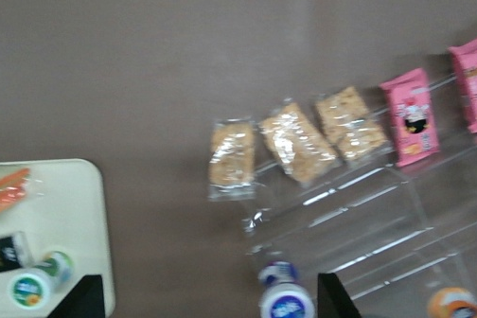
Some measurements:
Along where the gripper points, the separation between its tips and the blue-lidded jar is 0.235 m.
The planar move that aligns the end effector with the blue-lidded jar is 0.064 m to the right and 0.153 m down.
